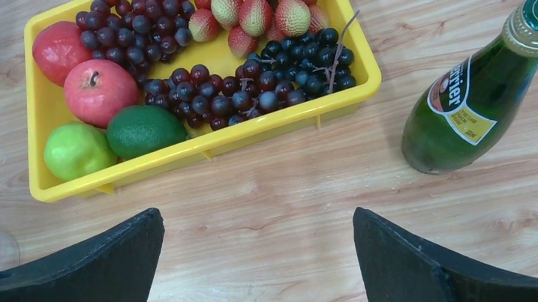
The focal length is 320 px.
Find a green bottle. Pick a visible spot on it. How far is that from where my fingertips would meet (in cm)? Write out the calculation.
Where the fingertips would meet: pixel (244, 217), depth ≈ 14.9 cm
Green bottle: pixel (465, 109), depth ≈ 21.0 cm
Ahead = object depth - fingertip depth = 21.0 - 14.9 = 6.1 cm
Right of the fingertips ≈ 14.3 cm
Down from the fingertips ≈ -6.4 cm
Total distance = √(ahead² + right² + down²) = √(6.1² + 14.3² + (-6.4)²) = 16.8 cm
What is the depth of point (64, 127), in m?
0.335
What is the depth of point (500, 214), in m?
0.298
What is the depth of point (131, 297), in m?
0.115
